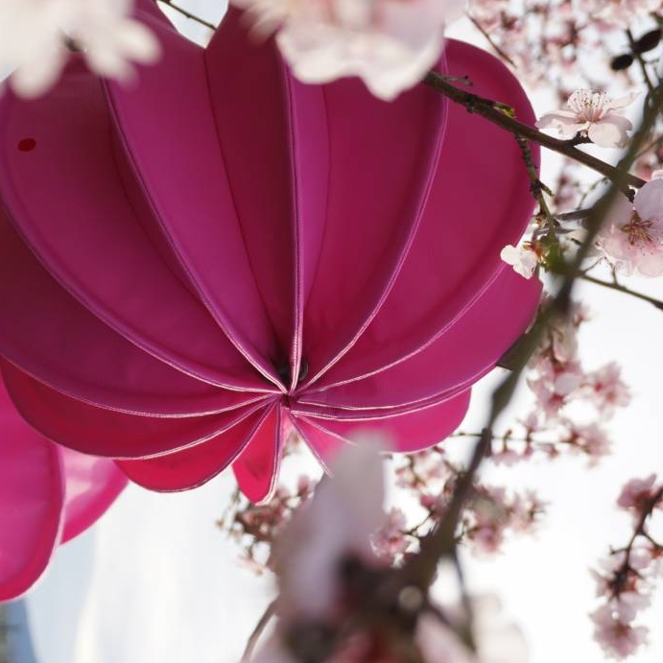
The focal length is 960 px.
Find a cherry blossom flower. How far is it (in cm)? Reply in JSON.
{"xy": [331, 534], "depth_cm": 17.3}
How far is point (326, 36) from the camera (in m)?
0.178
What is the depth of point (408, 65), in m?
0.174
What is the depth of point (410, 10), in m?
0.176
